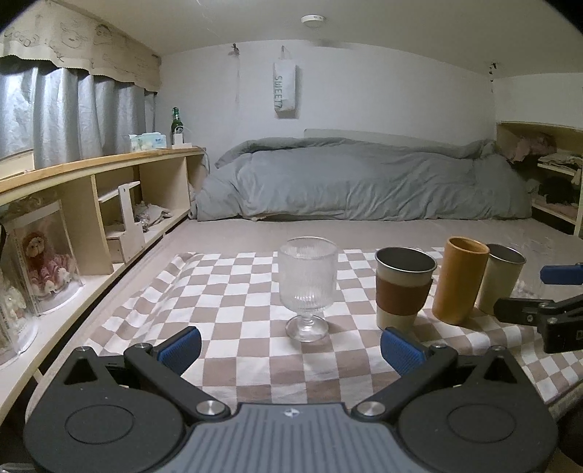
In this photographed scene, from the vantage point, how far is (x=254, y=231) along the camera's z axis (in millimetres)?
1009

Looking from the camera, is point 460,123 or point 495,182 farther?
point 460,123

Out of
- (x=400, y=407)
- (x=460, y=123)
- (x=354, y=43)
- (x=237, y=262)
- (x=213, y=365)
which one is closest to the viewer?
(x=400, y=407)

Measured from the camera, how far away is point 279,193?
1128 millimetres

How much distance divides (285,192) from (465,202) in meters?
0.93

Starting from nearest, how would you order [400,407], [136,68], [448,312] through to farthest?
1. [400,407]
2. [448,312]
3. [136,68]

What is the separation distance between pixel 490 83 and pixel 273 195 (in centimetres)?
183.5

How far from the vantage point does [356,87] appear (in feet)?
4.26

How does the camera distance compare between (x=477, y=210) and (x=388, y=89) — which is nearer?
(x=477, y=210)

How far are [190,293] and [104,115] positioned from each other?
101.3 cm

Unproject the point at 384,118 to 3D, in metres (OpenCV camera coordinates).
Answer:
(0.560, -0.875, 1.381)

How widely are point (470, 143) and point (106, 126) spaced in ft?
6.95

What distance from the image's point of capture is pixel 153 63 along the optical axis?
1.10m

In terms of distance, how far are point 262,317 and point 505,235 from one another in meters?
1.18

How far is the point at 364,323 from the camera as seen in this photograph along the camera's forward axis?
1.248 feet

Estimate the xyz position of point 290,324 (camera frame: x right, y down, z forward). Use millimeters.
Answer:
(0, 85, 386)

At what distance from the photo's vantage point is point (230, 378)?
0.30 meters

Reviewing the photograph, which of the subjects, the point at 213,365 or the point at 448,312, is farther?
the point at 448,312

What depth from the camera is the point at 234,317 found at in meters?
0.40

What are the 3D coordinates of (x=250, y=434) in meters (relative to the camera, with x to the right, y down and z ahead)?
(-0.009, 0.037, 0.051)

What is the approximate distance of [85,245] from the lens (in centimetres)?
53.5

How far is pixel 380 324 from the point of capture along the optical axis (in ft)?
1.20

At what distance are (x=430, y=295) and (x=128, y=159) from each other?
809 millimetres
